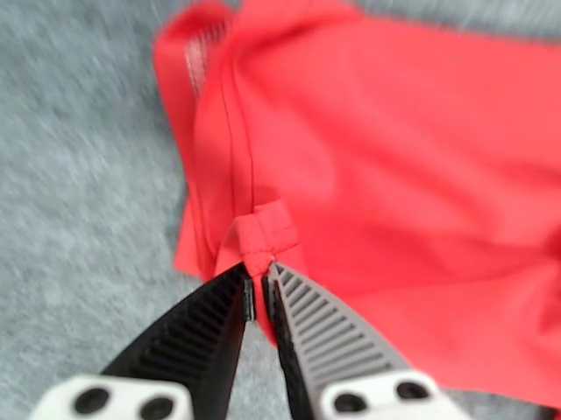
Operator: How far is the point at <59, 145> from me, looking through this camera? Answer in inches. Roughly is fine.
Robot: Roughly 6 in.
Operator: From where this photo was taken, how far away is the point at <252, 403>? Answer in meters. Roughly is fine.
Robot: Roughly 0.19 m.
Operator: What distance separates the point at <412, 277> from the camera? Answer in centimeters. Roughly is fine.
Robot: Roughly 16 cm.
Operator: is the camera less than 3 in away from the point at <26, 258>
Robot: Nope.
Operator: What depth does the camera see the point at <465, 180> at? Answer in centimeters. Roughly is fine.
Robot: Roughly 14 cm.
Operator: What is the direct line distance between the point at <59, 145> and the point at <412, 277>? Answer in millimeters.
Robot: Roughly 142 mm.
